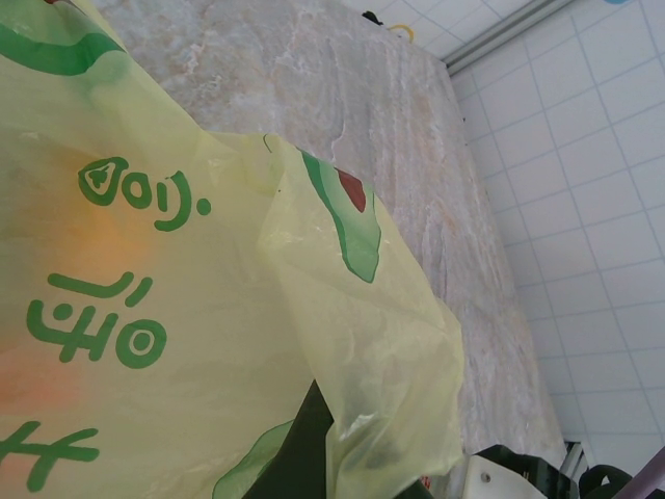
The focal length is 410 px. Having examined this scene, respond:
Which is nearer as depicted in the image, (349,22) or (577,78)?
(349,22)

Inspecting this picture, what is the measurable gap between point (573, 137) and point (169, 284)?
69.3 centimetres

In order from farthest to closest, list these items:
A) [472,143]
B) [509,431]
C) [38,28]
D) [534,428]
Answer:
[472,143]
[534,428]
[509,431]
[38,28]

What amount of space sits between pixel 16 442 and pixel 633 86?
80.8 cm

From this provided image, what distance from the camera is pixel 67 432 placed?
6.98 inches

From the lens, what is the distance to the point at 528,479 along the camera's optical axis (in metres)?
0.280

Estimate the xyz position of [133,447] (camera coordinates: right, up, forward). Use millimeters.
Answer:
(-93, -92, 189)

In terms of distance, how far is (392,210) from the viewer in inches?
18.56

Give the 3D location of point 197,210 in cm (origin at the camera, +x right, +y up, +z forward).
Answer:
(-7.6, 2.3, 23.2)

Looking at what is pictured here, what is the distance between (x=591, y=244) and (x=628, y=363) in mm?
195

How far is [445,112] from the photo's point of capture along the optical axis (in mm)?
671

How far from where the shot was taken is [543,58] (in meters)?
0.686

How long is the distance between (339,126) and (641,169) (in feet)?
1.621

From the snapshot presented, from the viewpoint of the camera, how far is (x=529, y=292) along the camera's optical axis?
0.723 m

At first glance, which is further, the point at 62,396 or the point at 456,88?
the point at 456,88

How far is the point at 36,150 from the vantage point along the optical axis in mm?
203

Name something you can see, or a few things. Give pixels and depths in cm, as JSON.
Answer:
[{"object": "bag", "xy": [157, 313], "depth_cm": 21.4}]

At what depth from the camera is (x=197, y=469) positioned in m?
0.198
